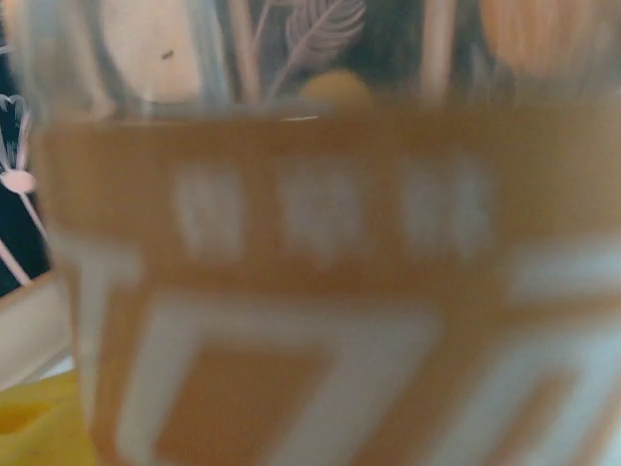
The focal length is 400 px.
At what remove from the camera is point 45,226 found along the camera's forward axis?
0.56 m

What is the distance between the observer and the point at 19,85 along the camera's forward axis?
50.0 centimetres

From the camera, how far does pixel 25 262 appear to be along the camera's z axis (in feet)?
1.77

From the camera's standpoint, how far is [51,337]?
0.59m

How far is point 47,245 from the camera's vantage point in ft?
1.85

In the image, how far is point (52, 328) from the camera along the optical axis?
58.8cm

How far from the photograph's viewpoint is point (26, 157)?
52.0 cm
